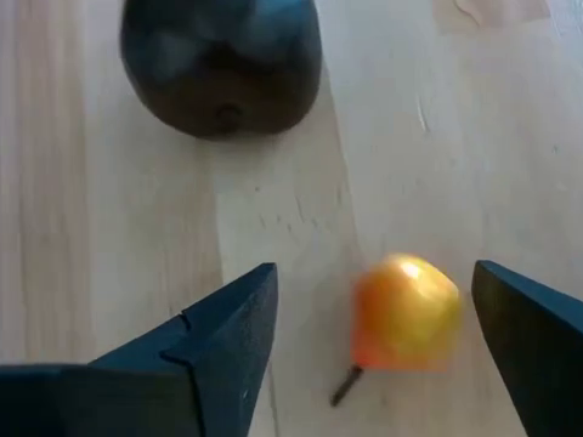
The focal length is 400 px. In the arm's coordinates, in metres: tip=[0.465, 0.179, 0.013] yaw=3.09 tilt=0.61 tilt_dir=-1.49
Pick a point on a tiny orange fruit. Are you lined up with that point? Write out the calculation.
Tiny orange fruit: at (407, 311)
Going straight down, the gripper lands at: (386, 285)
Gap right in the image ≈ 0.005 m
Gap up in the image ≈ -0.008 m
Image right, in the arm's axes = (cos(yaw), sin(yaw)) = (cos(3.09), sin(3.09)) = (-0.999, 0.052)
Image up, in the arm's axes = (-sin(yaw), cos(yaw)) = (-0.052, -0.999)
Move = gap right · image right + gap up · image up = 0.005 · (-0.999, 0.052) + (-0.008) · (-0.052, -0.999) = (-0.005, 0.008) m
New position = tip + move = (0.465, 0.179) + (-0.005, 0.008) = (0.460, 0.187) m
Distance to move = √((-0.005)² + 0.008²) = 0.009 m
Lined up (within 0.02 m)? 0.009 < 0.02, so yes
